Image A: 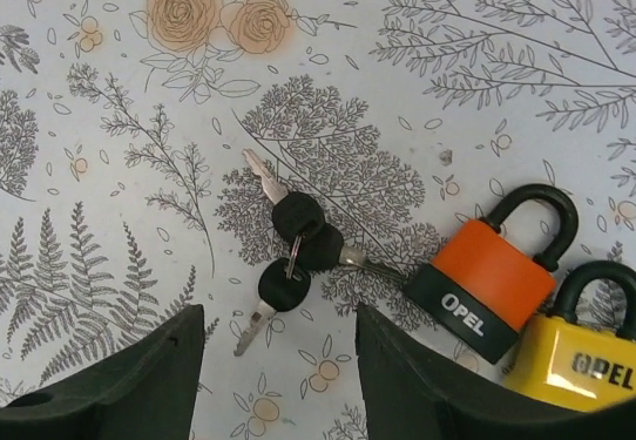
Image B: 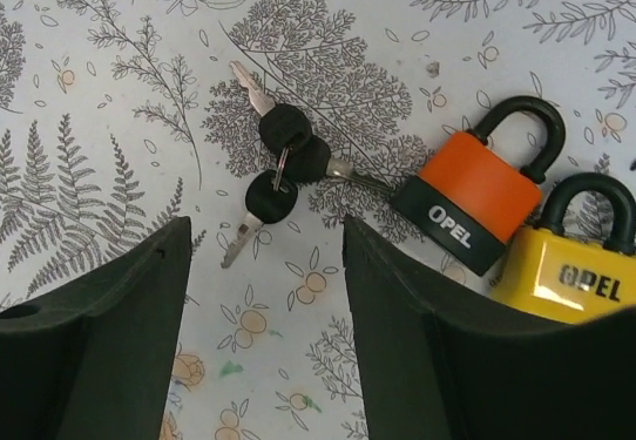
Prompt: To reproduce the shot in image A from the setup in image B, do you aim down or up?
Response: Up

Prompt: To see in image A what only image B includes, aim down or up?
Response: Down

